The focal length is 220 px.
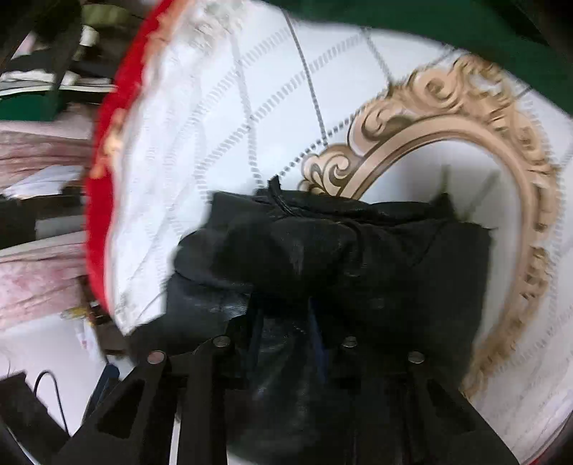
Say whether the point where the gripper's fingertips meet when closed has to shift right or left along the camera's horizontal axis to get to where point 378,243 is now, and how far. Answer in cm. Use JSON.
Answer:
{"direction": "right", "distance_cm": 4.2}

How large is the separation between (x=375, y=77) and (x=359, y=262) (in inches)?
4.15

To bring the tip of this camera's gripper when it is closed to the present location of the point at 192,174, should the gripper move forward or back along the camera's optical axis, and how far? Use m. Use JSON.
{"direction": "forward", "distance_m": 0.044}

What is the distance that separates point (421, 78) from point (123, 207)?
1.223 ft

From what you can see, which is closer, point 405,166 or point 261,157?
point 405,166

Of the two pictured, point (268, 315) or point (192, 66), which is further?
point (192, 66)

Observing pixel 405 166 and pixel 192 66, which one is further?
pixel 192 66

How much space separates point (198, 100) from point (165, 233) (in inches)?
5.40

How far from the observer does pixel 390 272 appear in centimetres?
8.9

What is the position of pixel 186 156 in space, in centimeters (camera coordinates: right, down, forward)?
(-8.8, -8.0, 17.8)

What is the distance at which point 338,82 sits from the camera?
0.102 meters

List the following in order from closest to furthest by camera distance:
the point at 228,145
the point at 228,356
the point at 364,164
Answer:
the point at 228,356
the point at 364,164
the point at 228,145

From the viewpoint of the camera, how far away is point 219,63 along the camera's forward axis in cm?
15.1

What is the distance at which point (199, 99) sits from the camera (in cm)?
16.6

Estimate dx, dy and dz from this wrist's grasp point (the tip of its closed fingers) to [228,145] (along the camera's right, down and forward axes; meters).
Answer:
(-0.041, -0.109, 0.020)

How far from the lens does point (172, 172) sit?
0.191 metres

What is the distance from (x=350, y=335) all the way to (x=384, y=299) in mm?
25

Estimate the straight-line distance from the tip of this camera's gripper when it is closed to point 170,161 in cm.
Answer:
17.8

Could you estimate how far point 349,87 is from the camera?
0.327 feet

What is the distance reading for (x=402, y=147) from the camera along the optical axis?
0.093 m

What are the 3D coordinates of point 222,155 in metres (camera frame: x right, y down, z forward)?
(-0.045, -0.067, 0.153)

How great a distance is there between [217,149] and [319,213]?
0.099m

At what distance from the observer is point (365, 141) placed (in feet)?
0.334

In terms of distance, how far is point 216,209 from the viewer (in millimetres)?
142

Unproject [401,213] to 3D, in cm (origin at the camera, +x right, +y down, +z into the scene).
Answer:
(5.9, -1.5, 9.6)

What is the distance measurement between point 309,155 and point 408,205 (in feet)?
0.202

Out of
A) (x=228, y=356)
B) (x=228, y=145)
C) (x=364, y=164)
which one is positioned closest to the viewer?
(x=228, y=356)
